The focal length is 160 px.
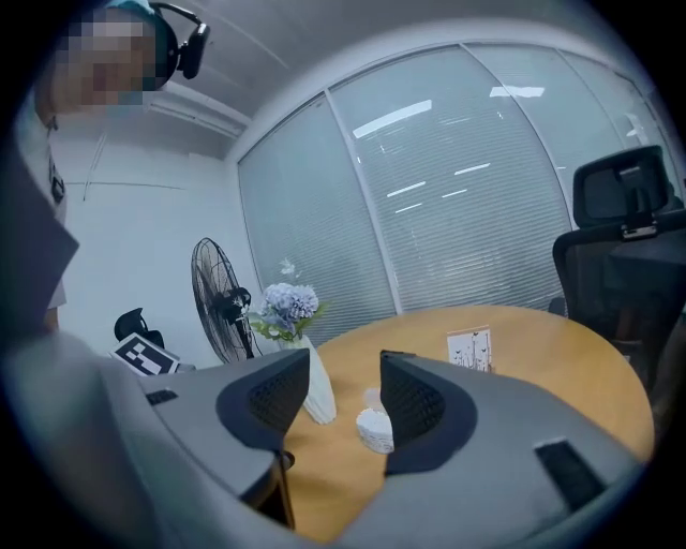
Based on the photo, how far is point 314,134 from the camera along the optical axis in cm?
91.2

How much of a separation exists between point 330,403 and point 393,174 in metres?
0.980

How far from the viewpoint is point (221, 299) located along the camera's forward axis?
2.616 feet

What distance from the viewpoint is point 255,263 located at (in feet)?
4.267

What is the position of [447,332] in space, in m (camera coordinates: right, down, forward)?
(0.380, 0.224, 0.518)

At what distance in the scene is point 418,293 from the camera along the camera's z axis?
81.4cm

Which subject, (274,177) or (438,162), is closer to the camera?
(438,162)

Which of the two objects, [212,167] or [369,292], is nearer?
[369,292]

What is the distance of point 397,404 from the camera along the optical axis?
83 millimetres

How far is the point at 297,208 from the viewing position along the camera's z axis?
1046mm

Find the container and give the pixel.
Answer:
(374,431)

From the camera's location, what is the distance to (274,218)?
114.3 cm

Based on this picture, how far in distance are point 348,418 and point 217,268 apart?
1.028m

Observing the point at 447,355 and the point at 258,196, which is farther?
the point at 258,196

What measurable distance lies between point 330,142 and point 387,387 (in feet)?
3.977

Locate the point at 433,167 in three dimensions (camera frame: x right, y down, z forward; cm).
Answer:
(45.6, -53.5, 68.2)

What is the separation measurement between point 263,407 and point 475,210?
96.6 centimetres

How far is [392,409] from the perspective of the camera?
0.285ft
